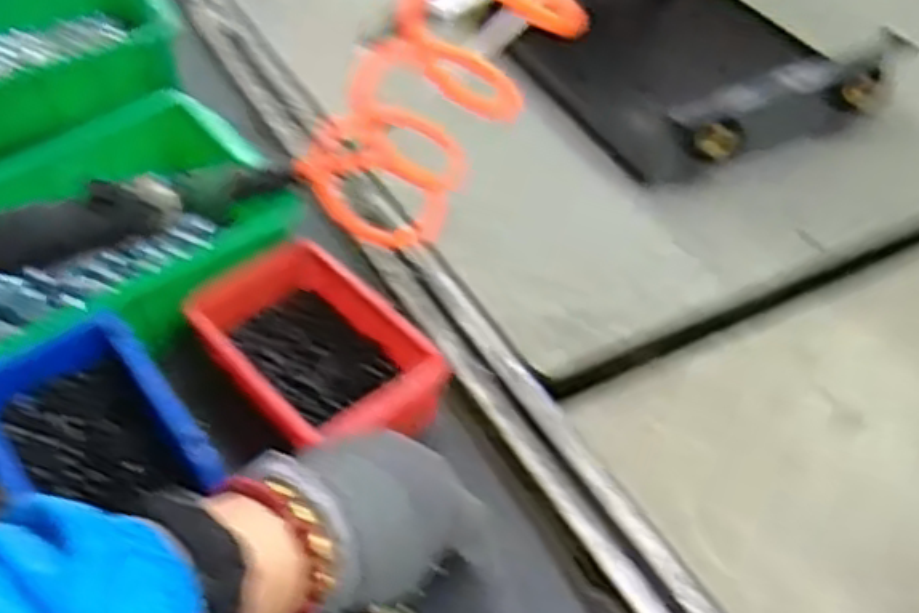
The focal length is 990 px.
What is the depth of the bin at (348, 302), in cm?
61.2
